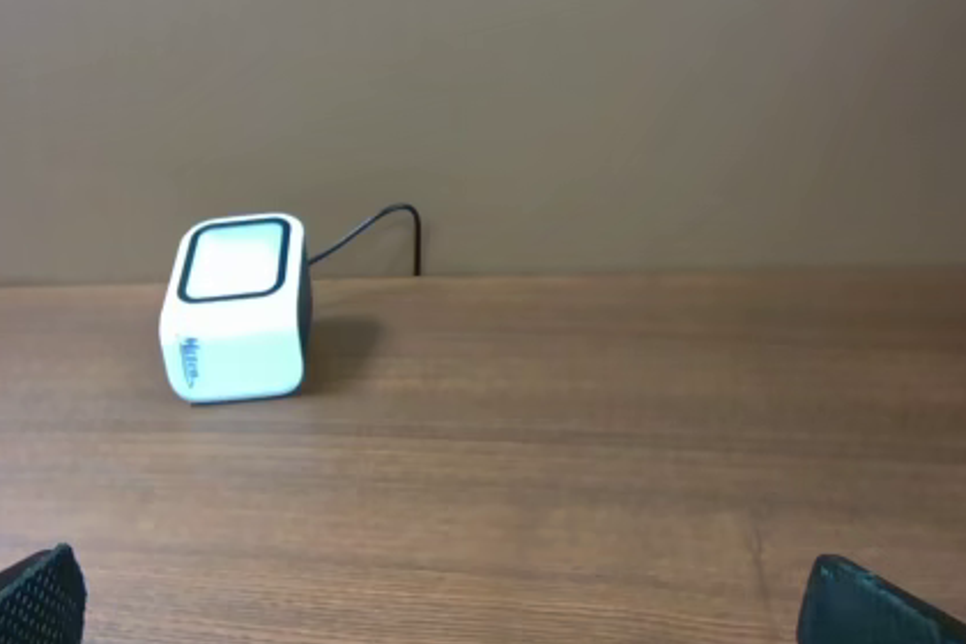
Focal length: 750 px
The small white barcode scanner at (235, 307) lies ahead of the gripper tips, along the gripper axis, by 35.9 cm.
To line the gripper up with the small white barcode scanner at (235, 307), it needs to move 13.3 cm to the left.
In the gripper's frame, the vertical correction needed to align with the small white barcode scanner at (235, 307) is 12.0 cm down.
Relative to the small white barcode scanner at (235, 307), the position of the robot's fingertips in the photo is lower.
